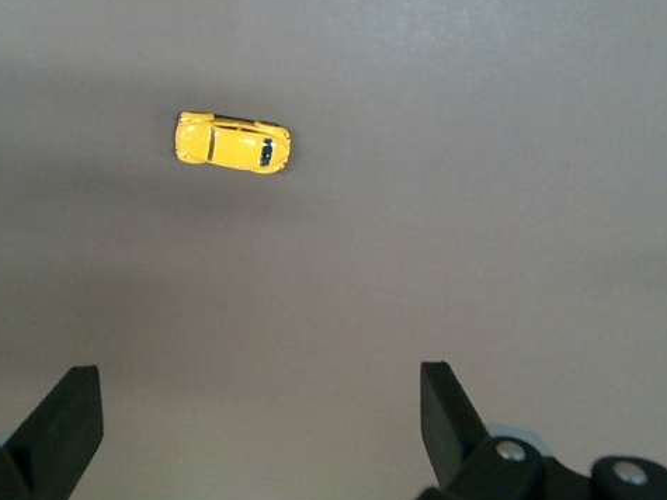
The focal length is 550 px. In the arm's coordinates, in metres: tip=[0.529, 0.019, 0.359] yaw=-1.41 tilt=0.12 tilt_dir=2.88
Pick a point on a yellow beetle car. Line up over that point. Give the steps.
Yellow beetle car: pixel (233, 143)
Spot straight below the gripper: (300, 151)
Gap right in the image ≈ -0.057 m
Gap up in the image ≈ 0.015 m
Image right, in the arm's axes = (cos(yaw), sin(yaw)) = (cos(-1.41), sin(-1.41)) = (0.160, -0.987)
Image up, in the arm's axes = (-sin(yaw), cos(yaw)) = (0.987, 0.160)
Move = gap right × image right + gap up × image up = -0.057 × (0.160, -0.987) + 0.015 × (0.987, 0.160) = (0.006, 0.059) m
Goal = tip + move = (0.529, 0.019) + (0.006, 0.059) = (0.535, 0.078) m
Distance to move = √(0.006² + 0.059²) = 0.059 m
Lined up before moving (within 0.02 m)? 0.059 ≥ 0.02, so no
